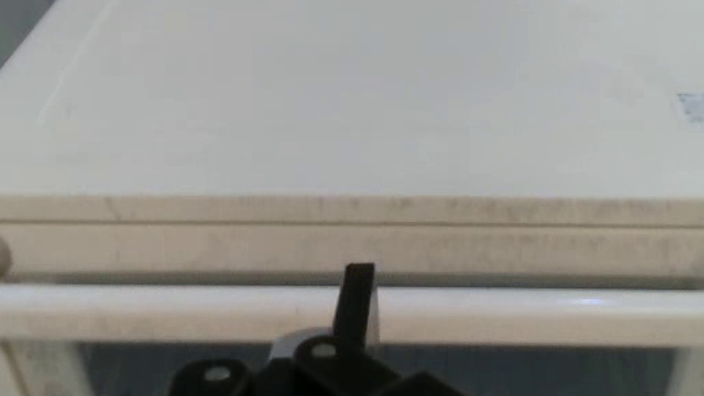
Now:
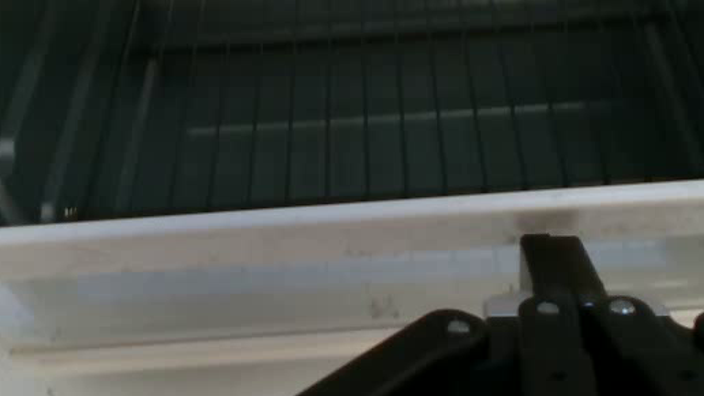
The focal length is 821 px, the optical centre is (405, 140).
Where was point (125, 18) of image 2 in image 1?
hidden
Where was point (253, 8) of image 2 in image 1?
hidden
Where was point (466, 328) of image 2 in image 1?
on the gripper
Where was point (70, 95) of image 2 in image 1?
hidden
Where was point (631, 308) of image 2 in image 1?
on the gripper
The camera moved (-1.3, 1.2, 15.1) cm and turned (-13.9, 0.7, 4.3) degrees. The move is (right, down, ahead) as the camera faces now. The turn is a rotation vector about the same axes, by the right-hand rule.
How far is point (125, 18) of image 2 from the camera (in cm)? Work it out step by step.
In image 1: hidden, so can't triangulate
Depth ~ 56.0 cm
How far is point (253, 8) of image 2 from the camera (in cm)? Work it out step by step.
In image 1: hidden, so can't triangulate
Depth ~ 60.0 cm
